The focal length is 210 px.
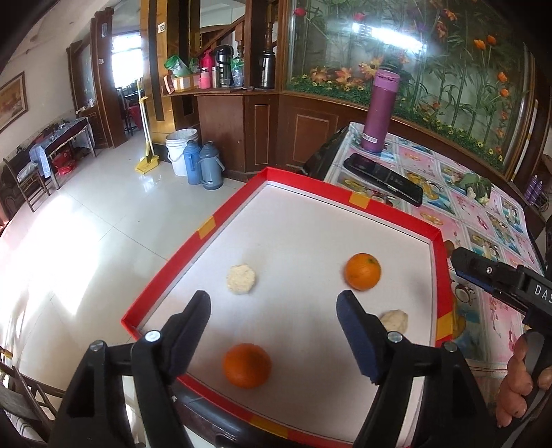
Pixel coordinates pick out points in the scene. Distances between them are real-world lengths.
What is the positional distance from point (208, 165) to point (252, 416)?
157.2 centimetres

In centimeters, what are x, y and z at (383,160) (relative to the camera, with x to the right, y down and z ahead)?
(26.7, -18.6, 43.8)

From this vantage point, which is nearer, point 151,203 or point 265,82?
point 265,82

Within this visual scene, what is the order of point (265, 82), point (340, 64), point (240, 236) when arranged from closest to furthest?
point (240, 236)
point (340, 64)
point (265, 82)

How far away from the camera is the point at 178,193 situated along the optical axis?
1.56m

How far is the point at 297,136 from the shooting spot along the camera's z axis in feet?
4.53

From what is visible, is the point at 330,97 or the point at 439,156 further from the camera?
the point at 330,97

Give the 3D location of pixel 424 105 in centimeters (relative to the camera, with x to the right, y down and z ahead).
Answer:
(96.9, -84.7, 89.2)

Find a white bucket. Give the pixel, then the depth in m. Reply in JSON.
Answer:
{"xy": [179, 152], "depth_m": 1.538}

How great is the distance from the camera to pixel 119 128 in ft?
7.75

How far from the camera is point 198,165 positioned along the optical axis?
4.975 feet

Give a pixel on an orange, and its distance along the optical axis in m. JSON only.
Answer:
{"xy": [247, 365], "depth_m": 0.117}

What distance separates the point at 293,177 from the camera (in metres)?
0.28

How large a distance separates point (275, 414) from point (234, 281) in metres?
0.12

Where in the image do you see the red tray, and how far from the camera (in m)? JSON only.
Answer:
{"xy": [162, 276], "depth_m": 0.169}

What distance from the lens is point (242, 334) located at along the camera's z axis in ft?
0.52

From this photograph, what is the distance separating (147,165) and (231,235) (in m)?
2.13

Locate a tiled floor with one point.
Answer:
(86,224)

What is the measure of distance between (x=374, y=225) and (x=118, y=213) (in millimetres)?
1821

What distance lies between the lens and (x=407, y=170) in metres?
0.42

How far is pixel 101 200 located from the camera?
1.52 m
